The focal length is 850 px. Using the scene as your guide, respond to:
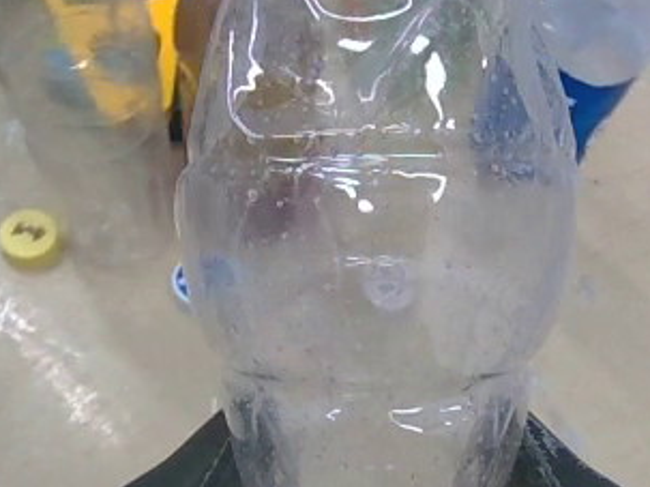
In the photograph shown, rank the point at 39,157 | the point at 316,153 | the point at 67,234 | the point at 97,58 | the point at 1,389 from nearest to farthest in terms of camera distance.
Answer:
1. the point at 316,153
2. the point at 97,58
3. the point at 39,157
4. the point at 1,389
5. the point at 67,234

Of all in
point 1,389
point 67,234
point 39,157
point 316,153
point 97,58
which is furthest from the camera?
point 67,234

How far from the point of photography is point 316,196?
0.285 ft

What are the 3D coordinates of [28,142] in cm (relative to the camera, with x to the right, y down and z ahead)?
(-12.3, -4.1, 36.7)

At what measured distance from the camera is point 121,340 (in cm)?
42.5

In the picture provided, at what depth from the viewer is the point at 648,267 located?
18.96 inches

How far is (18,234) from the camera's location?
1.433 ft

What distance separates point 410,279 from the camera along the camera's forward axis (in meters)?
0.086

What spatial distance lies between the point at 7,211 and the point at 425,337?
40.9 centimetres

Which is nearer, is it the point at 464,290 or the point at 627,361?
the point at 464,290

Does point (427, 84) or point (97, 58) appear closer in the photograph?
point (427, 84)

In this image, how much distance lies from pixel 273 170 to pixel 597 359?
15.60 inches

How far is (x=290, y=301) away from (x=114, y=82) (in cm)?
25.7

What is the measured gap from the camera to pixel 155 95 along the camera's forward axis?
1.184 feet

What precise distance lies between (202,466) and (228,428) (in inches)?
0.60

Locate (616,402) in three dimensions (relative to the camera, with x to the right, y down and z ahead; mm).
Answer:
(156, 84, 435)

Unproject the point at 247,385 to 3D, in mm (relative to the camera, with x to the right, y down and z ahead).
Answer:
(-8, 16, 92)

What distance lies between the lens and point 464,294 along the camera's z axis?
0.088 m

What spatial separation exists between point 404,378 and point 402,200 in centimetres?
1.9

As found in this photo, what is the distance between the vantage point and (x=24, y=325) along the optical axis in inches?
16.70

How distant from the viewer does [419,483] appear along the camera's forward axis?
0.090 meters

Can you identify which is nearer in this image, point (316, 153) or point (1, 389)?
point (316, 153)
